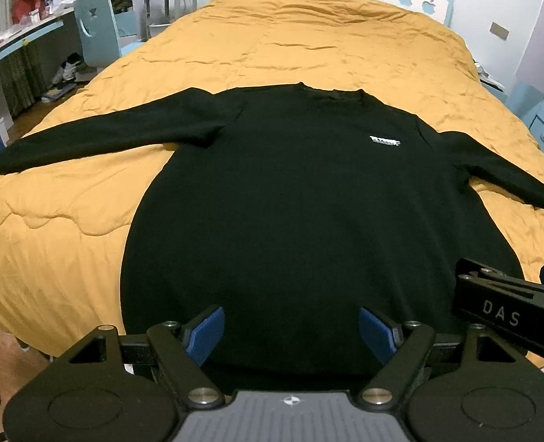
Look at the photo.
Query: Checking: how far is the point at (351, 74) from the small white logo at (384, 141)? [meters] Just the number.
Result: 0.416
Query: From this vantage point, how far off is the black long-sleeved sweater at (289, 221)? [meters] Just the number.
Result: 0.380
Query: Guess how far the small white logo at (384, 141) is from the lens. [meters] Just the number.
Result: 0.553
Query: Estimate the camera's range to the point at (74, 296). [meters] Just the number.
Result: 0.281
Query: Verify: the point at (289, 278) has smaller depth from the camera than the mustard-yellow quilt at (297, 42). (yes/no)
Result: yes
